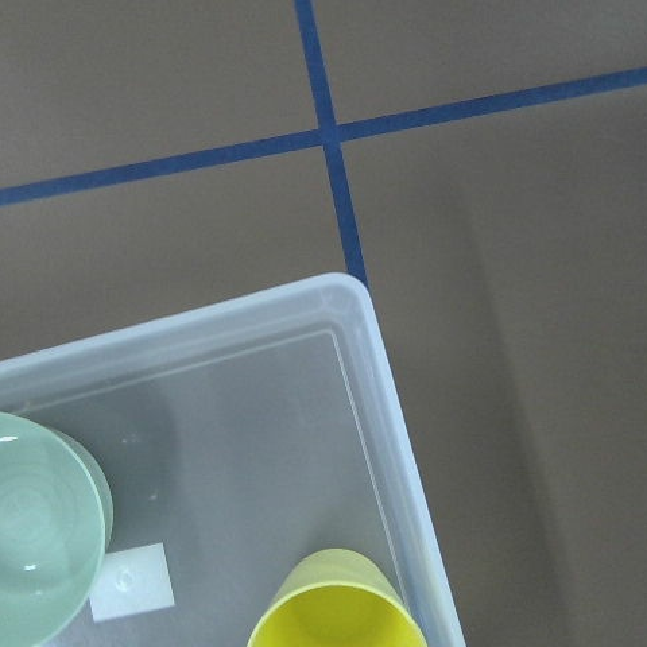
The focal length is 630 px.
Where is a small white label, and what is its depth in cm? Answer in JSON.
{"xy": [134, 585], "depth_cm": 33.7}
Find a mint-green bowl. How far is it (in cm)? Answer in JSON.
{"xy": [2, 512], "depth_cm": 34.0}
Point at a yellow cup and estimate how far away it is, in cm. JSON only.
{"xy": [337, 600], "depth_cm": 32.9}
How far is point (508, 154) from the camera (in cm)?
35.2
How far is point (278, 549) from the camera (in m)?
0.338
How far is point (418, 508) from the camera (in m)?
0.257
